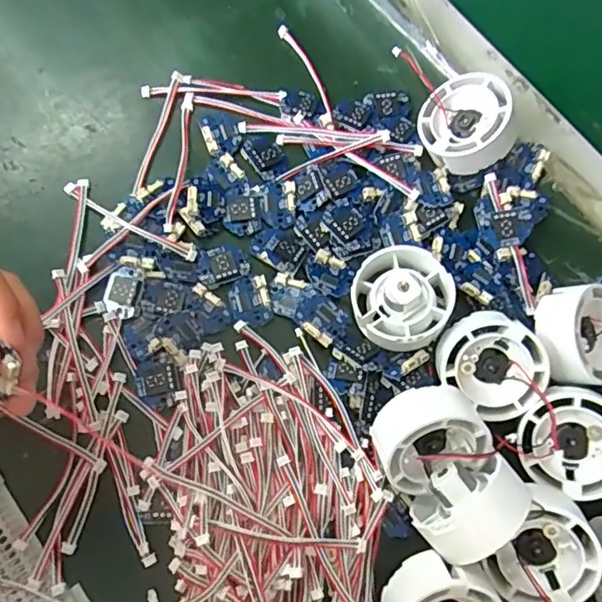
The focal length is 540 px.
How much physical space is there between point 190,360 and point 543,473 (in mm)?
194

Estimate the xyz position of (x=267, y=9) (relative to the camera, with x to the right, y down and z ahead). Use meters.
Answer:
(-0.023, -0.199, 0.369)

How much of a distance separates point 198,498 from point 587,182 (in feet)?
0.984

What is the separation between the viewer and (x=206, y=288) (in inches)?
12.00

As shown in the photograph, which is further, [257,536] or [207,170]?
[207,170]

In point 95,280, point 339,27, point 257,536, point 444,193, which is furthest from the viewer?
point 339,27

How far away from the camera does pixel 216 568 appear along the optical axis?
0.258 meters

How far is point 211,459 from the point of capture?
0.273 metres

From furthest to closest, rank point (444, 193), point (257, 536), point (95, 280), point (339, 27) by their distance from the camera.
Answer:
point (339, 27) → point (444, 193) → point (95, 280) → point (257, 536)

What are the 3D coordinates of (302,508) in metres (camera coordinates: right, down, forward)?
(0.001, 0.102, 0.267)

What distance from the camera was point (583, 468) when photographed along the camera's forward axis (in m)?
0.280

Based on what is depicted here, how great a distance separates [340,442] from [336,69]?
0.241 meters

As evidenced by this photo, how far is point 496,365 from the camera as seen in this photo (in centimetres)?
28.7

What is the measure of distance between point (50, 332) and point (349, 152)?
0.200 meters

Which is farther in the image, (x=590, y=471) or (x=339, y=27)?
(x=339, y=27)

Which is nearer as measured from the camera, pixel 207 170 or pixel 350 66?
pixel 207 170

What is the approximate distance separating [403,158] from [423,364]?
0.416 ft

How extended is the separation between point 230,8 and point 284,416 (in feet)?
0.918

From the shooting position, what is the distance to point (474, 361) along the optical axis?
0.936 feet

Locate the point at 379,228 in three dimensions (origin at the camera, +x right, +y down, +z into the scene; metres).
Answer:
(0.046, -0.043, 0.320)

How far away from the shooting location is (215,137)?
330mm

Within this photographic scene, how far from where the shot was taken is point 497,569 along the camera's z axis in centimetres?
26.6

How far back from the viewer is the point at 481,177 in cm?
33.6
